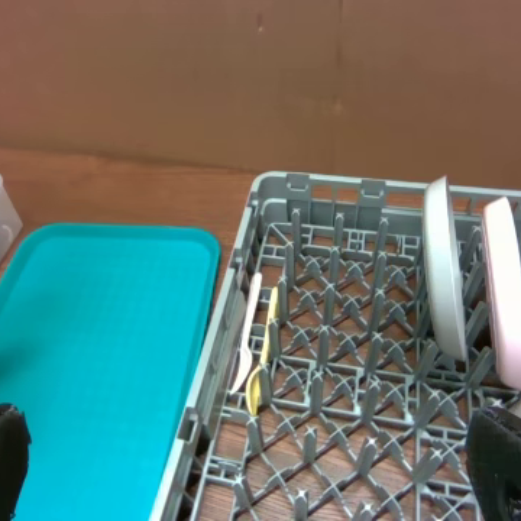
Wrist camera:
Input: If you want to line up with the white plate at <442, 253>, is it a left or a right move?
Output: right
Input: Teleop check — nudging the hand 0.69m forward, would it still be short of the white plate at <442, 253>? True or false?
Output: false
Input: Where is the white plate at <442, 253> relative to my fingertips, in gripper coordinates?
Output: right by 0.162m, down by 0.087m, forward by 0.287m
